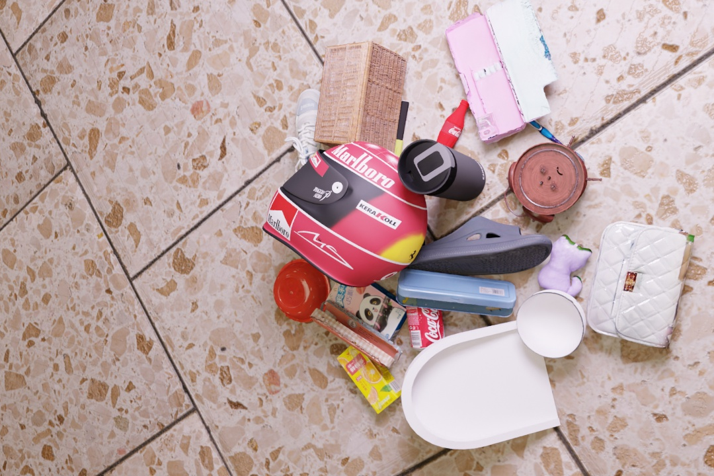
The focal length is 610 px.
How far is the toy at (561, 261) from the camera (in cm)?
103.6
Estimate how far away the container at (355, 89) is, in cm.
111.8
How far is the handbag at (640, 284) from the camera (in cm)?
97.8
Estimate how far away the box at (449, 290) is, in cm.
107.5
